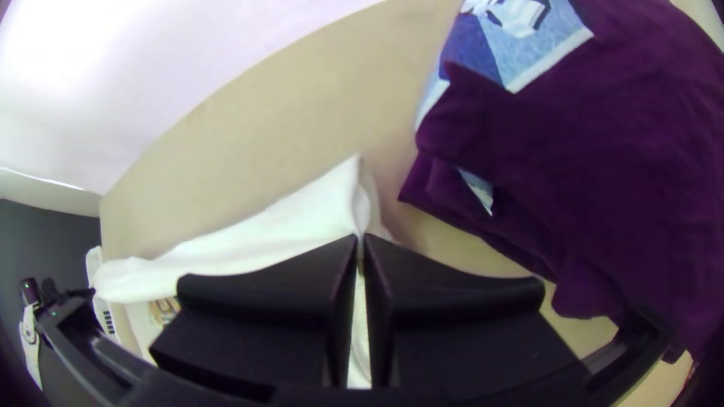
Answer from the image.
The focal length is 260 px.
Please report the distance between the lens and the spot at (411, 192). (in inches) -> 7.2
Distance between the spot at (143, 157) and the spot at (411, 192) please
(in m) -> 0.480
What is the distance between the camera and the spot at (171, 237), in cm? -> 28.8
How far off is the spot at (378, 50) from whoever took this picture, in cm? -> 23.3
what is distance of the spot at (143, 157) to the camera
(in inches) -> 14.0
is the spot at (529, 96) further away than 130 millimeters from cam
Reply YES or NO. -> NO
